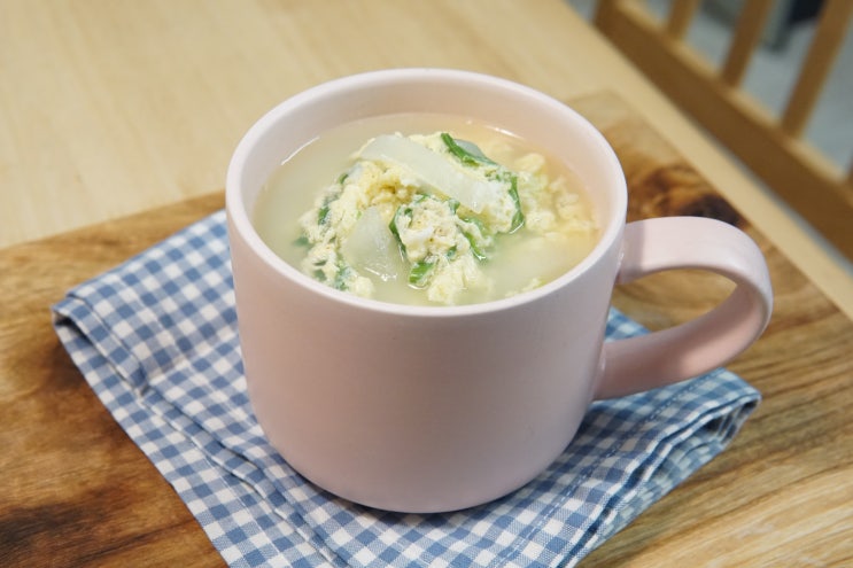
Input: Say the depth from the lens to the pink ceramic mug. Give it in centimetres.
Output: That's 33.7 cm.
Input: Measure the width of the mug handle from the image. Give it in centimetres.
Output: Around 3.9 cm across.
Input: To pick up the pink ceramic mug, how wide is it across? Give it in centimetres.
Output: The pink ceramic mug: about 10.7 cm.
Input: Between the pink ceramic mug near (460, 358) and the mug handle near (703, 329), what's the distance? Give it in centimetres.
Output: The distance is about 7.7 cm.
